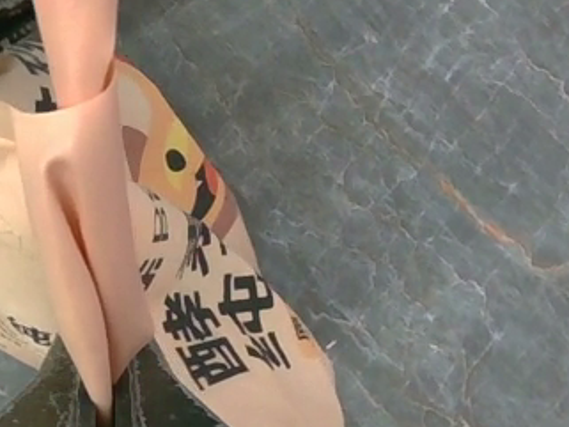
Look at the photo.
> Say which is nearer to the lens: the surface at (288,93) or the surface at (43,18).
The surface at (43,18), it seems.
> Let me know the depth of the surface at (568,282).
It's about 45.0 cm away.
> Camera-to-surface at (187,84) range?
About 38.5 cm from the camera.
